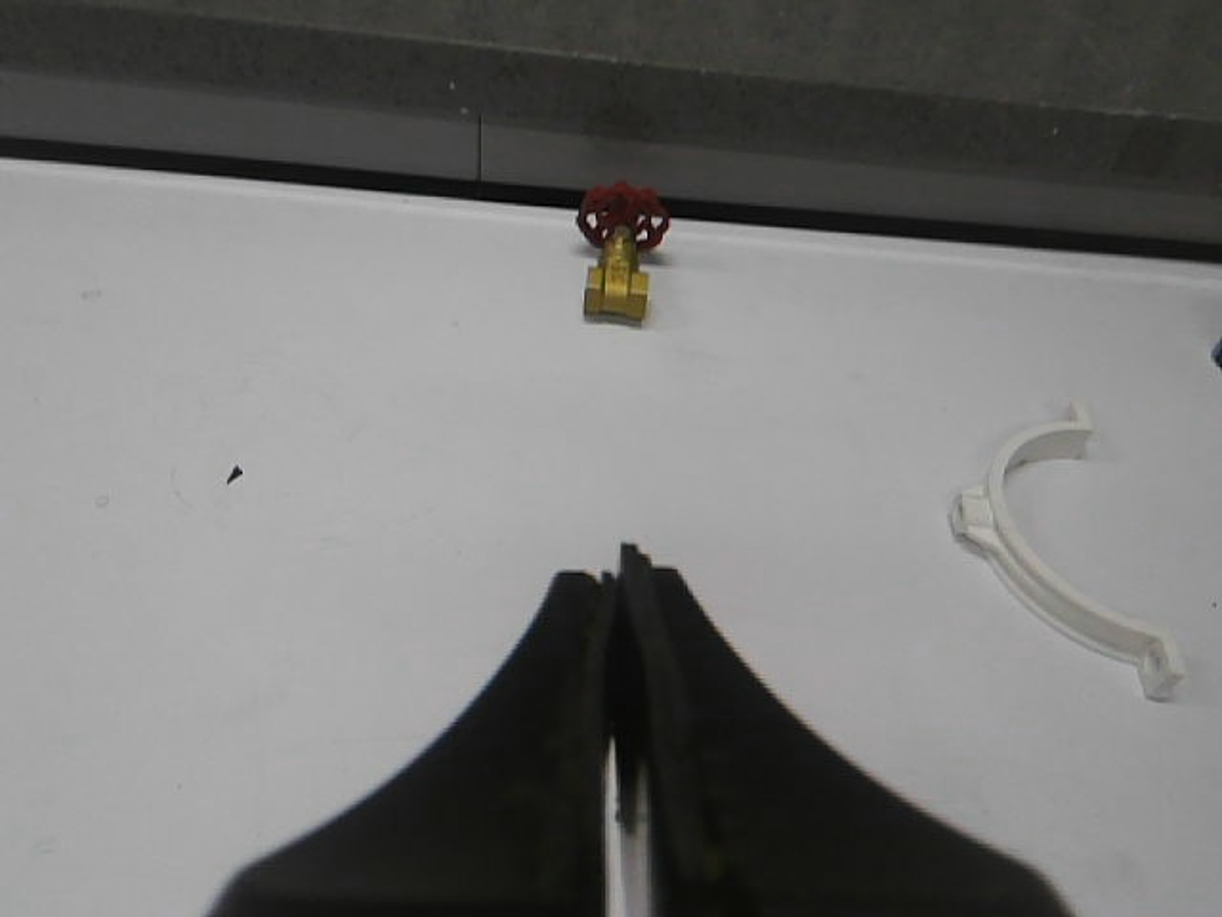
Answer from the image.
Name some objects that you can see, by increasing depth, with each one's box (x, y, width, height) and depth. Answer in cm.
- white curved plastic part: [951, 401, 235, 298], 41.2 cm
- brass valve red handle: [577, 181, 93, 69], 53.0 cm

